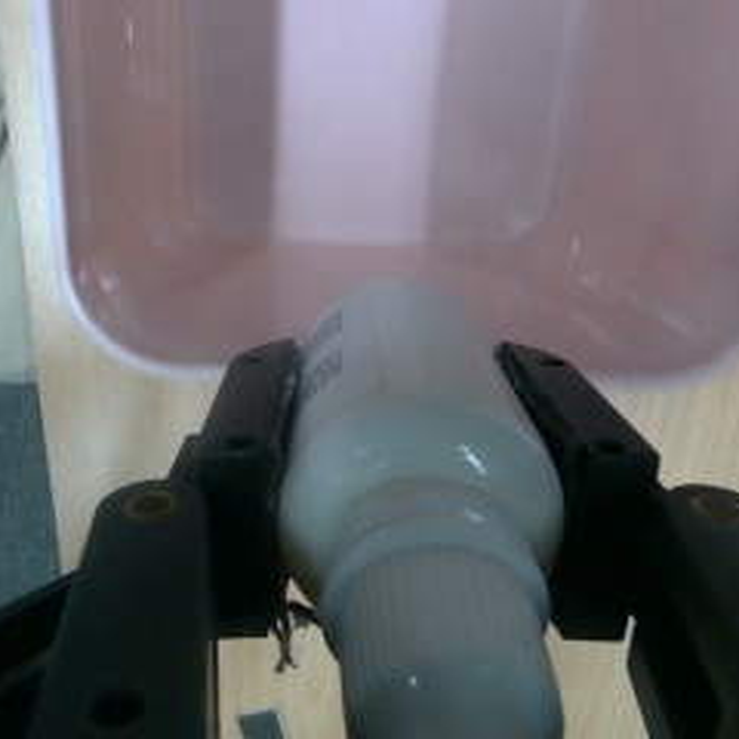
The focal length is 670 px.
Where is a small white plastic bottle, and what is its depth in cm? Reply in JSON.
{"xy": [423, 515], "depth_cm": 6.8}
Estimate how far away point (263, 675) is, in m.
0.344
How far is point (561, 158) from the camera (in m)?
0.251
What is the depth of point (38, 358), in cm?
27.4
